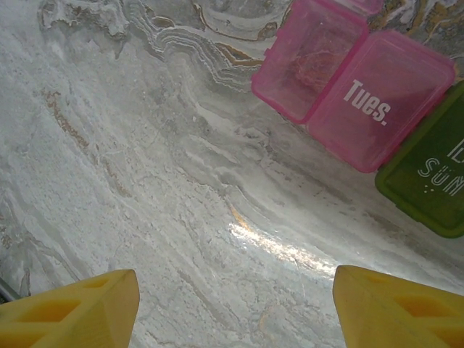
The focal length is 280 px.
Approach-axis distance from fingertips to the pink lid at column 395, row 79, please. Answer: approximately 2.0 cm
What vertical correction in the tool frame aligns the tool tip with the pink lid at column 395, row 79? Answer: 6.2 cm up
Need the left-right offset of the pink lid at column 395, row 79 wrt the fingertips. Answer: 4.8 cm right
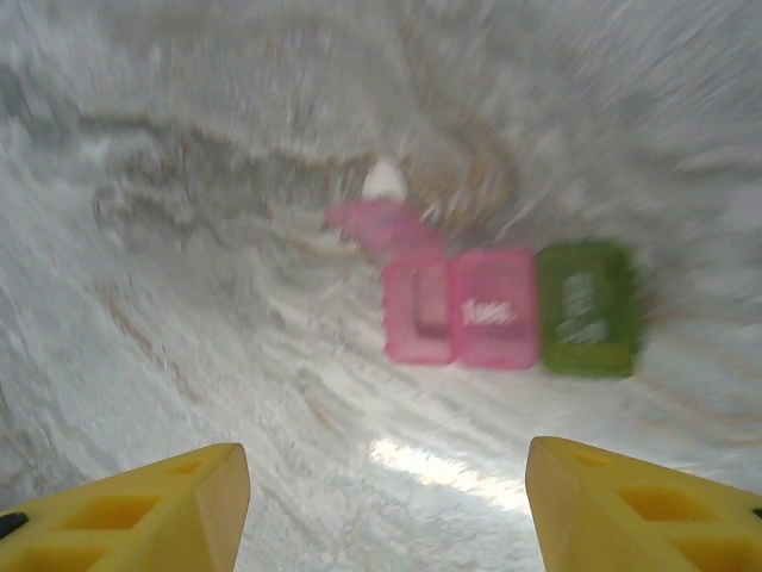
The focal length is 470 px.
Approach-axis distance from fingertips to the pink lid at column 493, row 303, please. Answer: approximately 6.9 cm
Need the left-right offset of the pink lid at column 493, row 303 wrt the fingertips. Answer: 3.6 cm right
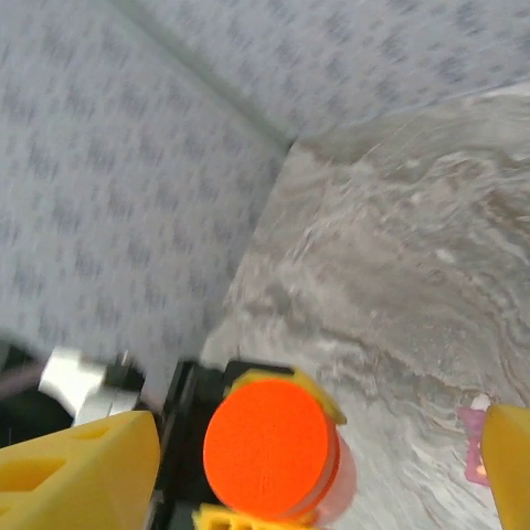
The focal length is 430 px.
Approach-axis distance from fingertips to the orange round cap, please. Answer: approximately 4.8 cm
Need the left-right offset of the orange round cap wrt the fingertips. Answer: 1.7 cm left
